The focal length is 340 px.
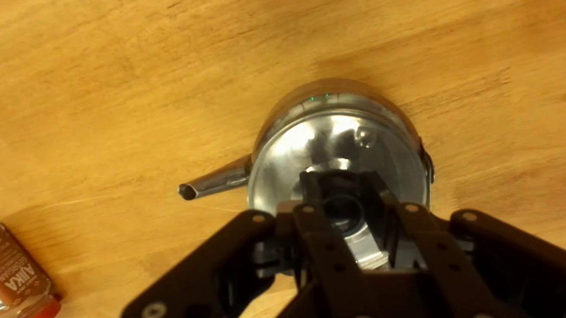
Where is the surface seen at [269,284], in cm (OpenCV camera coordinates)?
(-0.5, 4.6, 12.5)

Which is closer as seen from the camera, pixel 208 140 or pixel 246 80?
pixel 246 80

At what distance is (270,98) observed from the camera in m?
0.26

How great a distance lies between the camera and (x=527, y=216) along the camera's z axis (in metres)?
0.28

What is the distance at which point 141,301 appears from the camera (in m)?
0.08

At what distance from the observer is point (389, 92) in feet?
0.84

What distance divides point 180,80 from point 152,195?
0.11 metres

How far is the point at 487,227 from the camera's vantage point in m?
0.11

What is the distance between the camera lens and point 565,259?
3.86 inches

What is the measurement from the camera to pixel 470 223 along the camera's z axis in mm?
117

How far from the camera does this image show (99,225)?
32.4cm

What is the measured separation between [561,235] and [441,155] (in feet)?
0.42

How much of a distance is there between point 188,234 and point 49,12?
0.689 feet

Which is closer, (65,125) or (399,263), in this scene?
(399,263)

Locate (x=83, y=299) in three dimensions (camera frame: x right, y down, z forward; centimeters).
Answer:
(-21.2, 14.9, 36.2)

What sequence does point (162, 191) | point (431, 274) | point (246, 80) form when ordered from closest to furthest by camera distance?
point (431, 274) → point (246, 80) → point (162, 191)

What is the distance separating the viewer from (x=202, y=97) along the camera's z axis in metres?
0.27

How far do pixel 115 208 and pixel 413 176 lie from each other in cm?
26.4

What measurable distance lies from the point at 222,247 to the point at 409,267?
6.1cm

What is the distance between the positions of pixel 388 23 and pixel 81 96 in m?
0.24

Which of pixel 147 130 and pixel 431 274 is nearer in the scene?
pixel 431 274

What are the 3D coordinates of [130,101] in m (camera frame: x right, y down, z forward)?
(-0.124, -0.046, 0.275)

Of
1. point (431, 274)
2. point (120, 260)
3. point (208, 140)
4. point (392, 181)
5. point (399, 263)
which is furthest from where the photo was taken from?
point (120, 260)
